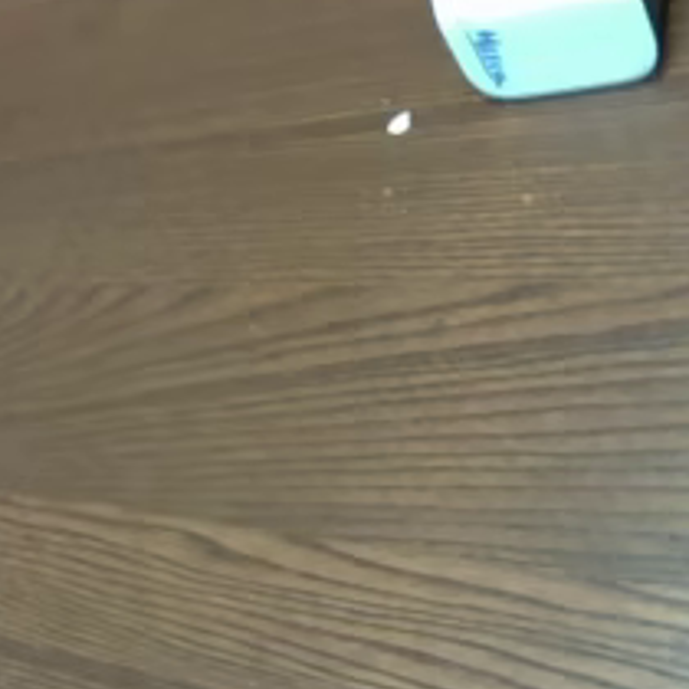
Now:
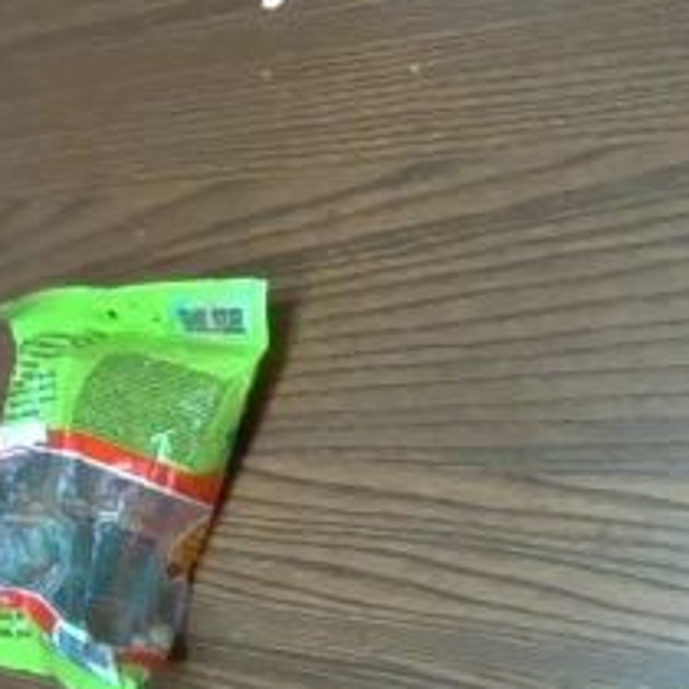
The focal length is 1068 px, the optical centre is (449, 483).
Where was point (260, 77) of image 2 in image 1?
[381, 194]
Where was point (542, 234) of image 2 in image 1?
[639, 358]
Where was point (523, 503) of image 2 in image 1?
[605, 607]
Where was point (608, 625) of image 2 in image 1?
out of view
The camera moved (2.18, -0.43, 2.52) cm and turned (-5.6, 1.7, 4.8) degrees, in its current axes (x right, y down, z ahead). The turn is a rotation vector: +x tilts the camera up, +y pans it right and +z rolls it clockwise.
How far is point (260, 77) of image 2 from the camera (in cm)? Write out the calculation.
In image 1: (381, 194)
Lens distortion: small
Without the rotation = (381, 194) rotated by (5.6, -1.7, -4.8) degrees = (317, 86)
Parallax in x = 317 - 260 = 57 px
Pixels from centre = 317 - 449 = -132 px
Depth = (focal length * move right - pixels from centre * move ahead) / parallax = (1068 * 2.18 - (-132) * 2.52) / 57 = (2328.24 - (-332.64)) / 57 = 2660.88 / 57 = 46.7 cm
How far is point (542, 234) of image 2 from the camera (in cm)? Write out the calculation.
In image 1: (639, 358)
Lens distortion: small
Without the rotation = (639, 358) rotated by (5.6, -1.7, -4.8) degrees = (594, 237)
Parallax in x = 594 - 542 = 52 px
Pixels from centre = 594 - 449 = 145 px
Depth = (focal length * move right - pixels from centre * move ahead) / parallax = (1068 * 2.18 - 145 * 2.52) / 52 = (2328.24 - 365.4) / 52 = 1962.84 / 52 = 37.7 cm
